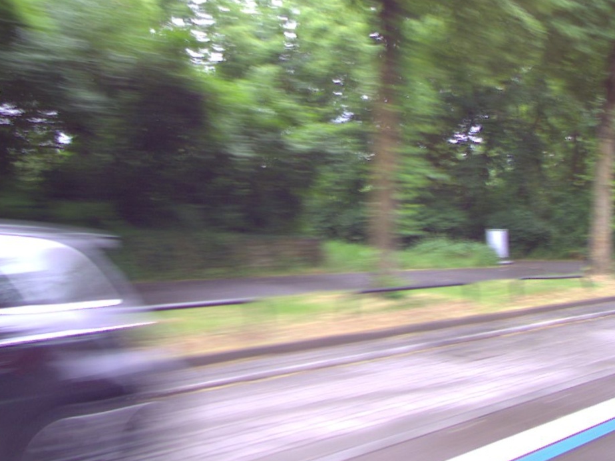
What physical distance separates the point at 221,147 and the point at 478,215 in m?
18.0

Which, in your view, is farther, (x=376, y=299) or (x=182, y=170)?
(x=182, y=170)

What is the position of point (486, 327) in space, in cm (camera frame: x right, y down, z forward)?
(248, 131, 955)

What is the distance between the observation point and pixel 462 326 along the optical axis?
9459mm

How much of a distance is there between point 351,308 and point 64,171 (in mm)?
8387

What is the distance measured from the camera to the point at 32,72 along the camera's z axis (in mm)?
10200

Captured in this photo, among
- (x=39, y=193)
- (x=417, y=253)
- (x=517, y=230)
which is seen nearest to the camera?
(x=39, y=193)

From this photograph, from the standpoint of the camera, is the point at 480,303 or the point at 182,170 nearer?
the point at 480,303

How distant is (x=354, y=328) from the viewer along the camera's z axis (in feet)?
27.0

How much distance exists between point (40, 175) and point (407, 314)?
25.3 ft

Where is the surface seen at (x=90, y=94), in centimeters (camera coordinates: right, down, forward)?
(-452, -273, 1335)

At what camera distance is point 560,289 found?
43.2ft

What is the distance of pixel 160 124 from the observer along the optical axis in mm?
13420

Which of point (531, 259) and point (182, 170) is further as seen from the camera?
point (531, 259)

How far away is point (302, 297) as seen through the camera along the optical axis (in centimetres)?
1024

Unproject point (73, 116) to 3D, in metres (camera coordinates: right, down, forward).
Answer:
(-4.86, -2.28, 13.31)

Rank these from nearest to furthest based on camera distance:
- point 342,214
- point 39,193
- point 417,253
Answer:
1. point 39,193
2. point 417,253
3. point 342,214

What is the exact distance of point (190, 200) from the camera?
1495cm

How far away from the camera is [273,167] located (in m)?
16.5

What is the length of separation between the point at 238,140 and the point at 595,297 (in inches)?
313

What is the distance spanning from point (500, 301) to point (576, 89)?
9.77 m

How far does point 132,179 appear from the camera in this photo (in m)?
14.3

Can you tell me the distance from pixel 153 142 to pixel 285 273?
161 inches
